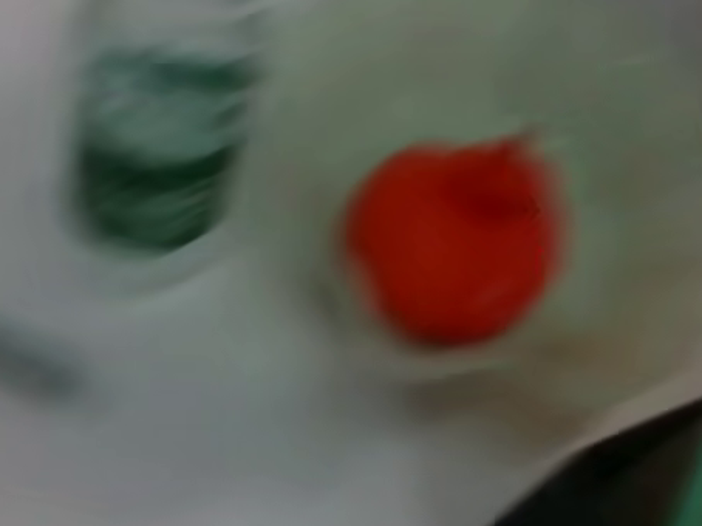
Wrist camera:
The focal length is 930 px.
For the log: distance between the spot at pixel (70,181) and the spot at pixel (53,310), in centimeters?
roughly 5.8 cm
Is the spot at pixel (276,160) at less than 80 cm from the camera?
yes
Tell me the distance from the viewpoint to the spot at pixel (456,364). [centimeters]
roughly 35.8 cm
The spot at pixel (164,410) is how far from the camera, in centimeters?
roughly 34.0 cm
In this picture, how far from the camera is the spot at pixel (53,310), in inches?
roughly 13.7 in
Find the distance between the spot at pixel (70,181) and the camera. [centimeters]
roughly 37.7 cm
